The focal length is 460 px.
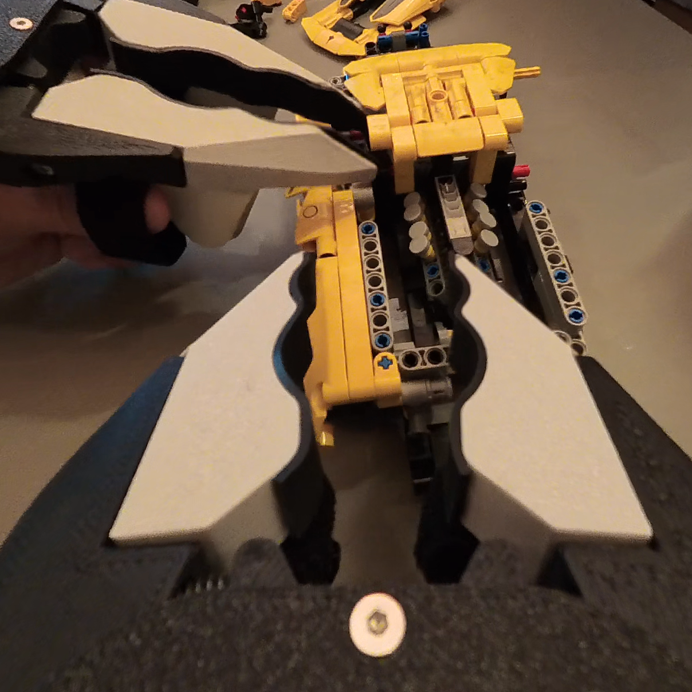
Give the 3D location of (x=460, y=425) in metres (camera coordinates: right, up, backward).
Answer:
(0.020, -0.013, -0.078)

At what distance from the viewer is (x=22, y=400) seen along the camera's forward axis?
0.225 metres

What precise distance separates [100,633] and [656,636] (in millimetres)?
63

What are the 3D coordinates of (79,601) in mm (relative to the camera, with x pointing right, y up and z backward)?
(-31, -30, -61)

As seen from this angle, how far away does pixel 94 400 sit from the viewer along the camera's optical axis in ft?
0.717

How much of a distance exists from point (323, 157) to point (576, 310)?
9.9 centimetres

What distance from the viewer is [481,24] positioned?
0.286 m

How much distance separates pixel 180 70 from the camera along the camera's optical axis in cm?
16.3

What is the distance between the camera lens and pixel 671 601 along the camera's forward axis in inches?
2.15

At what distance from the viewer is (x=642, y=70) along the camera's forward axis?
9.60 inches

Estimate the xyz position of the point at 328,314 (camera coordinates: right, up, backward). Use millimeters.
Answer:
(-5, 12, -153)

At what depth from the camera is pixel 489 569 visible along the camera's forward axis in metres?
0.059

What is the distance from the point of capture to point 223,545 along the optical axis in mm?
68

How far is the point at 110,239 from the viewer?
0.167 metres
